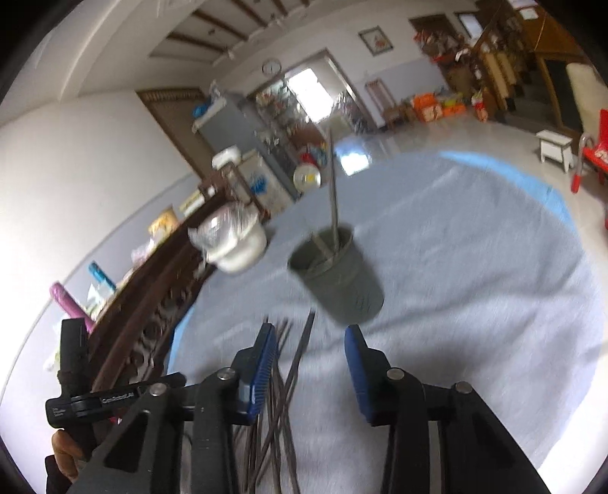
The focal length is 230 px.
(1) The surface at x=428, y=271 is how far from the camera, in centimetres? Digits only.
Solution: 26.4
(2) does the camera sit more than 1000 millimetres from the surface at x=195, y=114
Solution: Yep
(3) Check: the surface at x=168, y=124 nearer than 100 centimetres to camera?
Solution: Nope
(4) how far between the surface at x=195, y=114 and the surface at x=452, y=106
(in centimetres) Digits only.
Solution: 390.0
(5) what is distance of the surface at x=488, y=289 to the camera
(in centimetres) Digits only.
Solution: 19.0
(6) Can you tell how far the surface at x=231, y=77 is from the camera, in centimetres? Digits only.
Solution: 323.6
